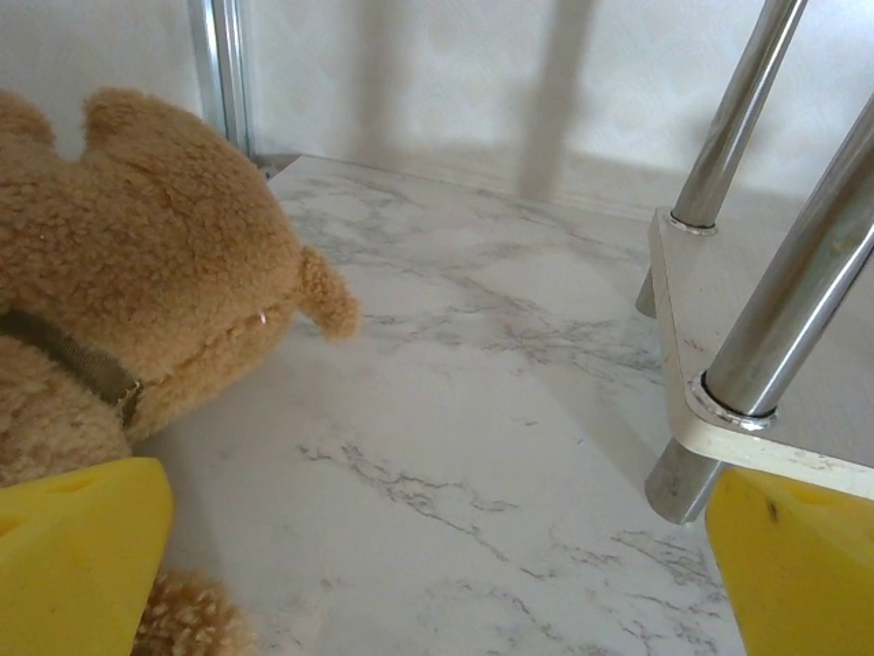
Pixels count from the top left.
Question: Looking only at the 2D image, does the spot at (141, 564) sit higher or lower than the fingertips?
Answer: Lower.

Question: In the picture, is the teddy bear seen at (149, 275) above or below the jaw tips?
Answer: Above.

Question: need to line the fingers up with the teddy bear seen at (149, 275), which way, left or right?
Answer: Left.

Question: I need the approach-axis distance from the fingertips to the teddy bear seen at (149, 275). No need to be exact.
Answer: Approximately 10 cm.

